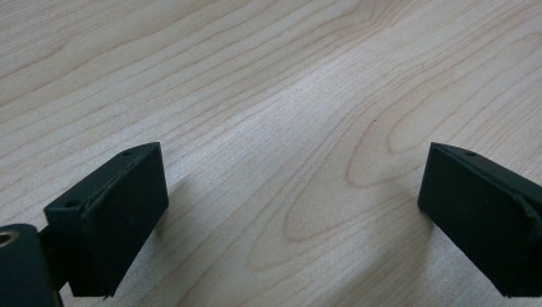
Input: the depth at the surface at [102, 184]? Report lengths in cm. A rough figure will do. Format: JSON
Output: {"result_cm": 5}
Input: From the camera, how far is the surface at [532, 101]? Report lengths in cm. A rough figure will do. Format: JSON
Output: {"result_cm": 9}
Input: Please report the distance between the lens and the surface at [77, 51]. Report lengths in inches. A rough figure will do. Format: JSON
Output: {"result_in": 4}
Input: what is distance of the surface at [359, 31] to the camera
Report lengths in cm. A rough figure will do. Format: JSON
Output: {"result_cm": 10}
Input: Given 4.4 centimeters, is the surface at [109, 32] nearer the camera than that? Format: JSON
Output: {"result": false}
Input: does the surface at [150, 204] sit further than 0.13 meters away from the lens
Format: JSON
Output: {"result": false}
